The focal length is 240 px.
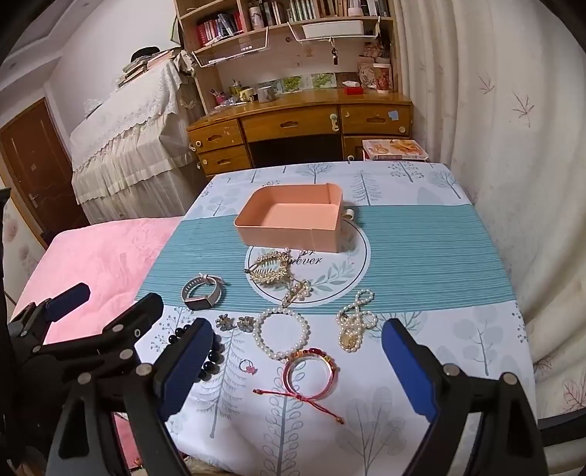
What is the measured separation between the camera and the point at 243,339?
0.947 feet

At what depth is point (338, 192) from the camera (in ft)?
1.398

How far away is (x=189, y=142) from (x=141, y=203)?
23.36 inches

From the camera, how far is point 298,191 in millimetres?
464

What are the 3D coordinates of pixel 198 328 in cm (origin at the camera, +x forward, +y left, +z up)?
(9.2, 4.2, -3.9)

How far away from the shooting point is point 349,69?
1205mm

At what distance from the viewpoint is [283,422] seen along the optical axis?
20.1 cm

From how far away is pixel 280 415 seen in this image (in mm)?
208

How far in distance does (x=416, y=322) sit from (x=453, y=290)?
0.083 metres

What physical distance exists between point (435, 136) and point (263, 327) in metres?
0.973

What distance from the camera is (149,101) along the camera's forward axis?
3.575 feet

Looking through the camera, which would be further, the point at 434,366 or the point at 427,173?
the point at 427,173

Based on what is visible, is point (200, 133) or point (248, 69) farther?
point (248, 69)

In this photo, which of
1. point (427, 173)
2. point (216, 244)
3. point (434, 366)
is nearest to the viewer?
point (434, 366)

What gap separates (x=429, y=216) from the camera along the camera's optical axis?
15.43 inches

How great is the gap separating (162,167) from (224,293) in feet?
4.087

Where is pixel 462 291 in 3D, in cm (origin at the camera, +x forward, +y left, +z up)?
(27.0, -24.5, -7.3)

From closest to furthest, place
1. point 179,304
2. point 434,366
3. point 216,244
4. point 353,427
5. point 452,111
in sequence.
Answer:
point 434,366, point 353,427, point 179,304, point 216,244, point 452,111

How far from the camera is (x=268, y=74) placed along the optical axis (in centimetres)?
132.9

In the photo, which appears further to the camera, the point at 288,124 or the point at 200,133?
the point at 200,133

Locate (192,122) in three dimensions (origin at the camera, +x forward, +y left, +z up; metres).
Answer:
(1.298, 0.646, 0.755)

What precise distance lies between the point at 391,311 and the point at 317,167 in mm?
427

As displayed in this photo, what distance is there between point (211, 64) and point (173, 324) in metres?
1.442
